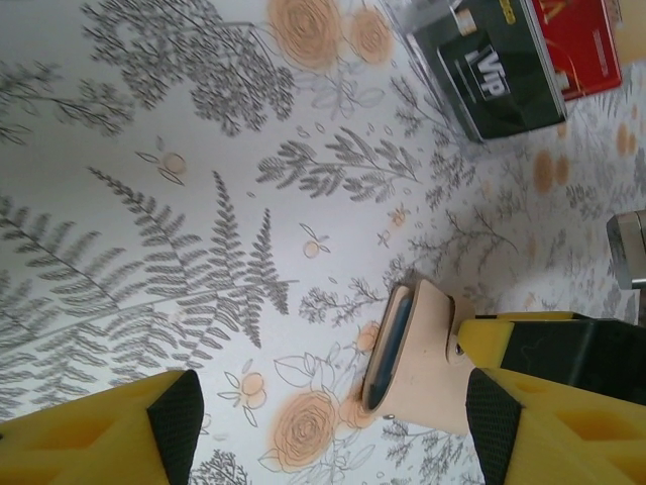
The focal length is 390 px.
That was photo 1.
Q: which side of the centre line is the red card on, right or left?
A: right
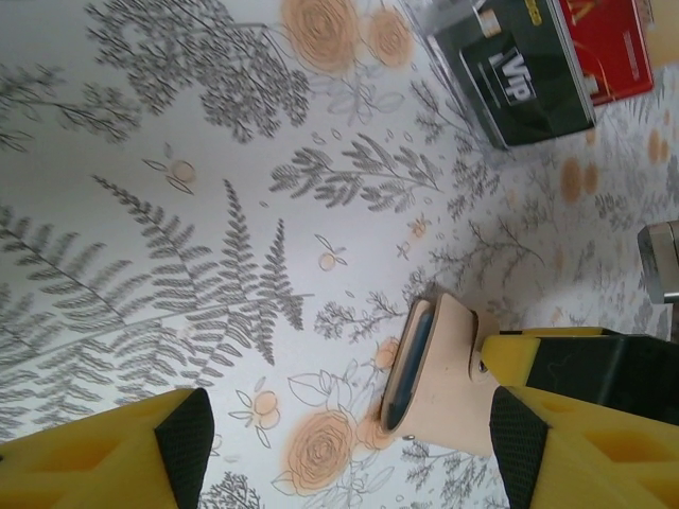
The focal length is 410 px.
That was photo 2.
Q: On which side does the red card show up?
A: right
